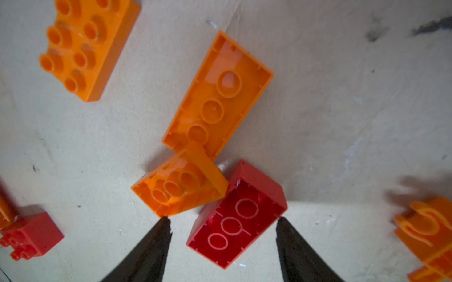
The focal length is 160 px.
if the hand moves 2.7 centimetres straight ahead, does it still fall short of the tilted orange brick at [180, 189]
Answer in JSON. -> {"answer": false}
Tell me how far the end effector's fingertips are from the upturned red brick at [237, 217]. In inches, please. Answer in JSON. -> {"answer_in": 0.4}
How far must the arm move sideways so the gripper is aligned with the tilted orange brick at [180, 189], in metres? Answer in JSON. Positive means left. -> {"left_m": 0.025}
